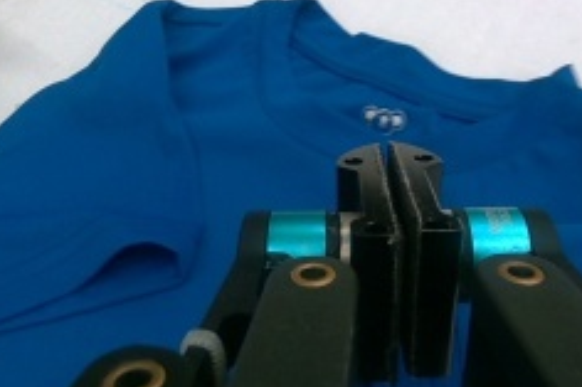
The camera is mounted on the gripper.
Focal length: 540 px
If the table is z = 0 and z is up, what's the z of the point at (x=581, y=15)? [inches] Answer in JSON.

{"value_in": 0.0}

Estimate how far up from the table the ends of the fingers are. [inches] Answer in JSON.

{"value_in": 2.6}

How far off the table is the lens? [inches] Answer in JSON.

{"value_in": 6.4}

